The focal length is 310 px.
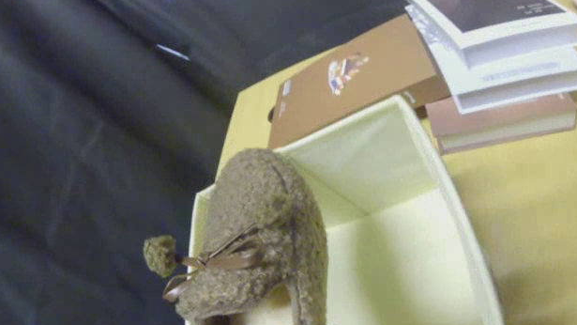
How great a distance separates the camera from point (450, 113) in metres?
0.31

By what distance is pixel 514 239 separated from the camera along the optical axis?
0.749 feet

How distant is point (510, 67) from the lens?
0.25m

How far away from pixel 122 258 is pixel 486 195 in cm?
67.0

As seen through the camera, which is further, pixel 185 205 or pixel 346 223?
pixel 185 205

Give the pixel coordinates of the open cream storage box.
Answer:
(462, 238)

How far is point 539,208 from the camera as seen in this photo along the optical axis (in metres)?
0.23

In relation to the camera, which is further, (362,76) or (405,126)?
(362,76)

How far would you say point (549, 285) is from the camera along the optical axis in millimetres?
180

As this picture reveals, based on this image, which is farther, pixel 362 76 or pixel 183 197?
pixel 183 197

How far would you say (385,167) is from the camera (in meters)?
0.26

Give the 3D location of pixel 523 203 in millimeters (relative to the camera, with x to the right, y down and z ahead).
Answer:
(235, 36, 241)

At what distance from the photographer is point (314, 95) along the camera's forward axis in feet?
1.56

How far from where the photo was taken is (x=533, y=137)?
269mm

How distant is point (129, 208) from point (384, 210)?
0.57 m

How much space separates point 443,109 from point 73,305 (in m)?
0.72

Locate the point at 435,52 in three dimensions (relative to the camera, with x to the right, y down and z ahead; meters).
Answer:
(0.175, -0.166, 0.332)

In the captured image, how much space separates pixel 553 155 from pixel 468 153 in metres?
0.10

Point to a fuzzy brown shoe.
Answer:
(261, 238)
